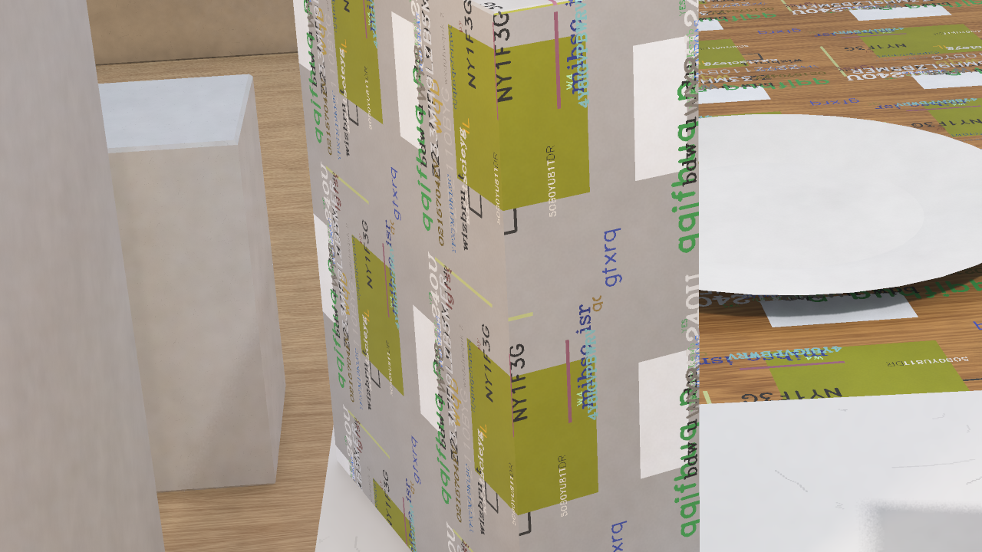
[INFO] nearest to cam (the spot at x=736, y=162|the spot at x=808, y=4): The spot at x=736, y=162.
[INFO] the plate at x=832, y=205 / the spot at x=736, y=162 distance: 3.3 inches.
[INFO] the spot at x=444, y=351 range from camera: 22.7 inches.
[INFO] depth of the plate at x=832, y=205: 37.3 inches.
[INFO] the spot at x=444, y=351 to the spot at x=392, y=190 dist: 2.3 inches.
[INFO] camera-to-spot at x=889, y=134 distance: 40.2 inches.
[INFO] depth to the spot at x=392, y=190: 23.2 inches.
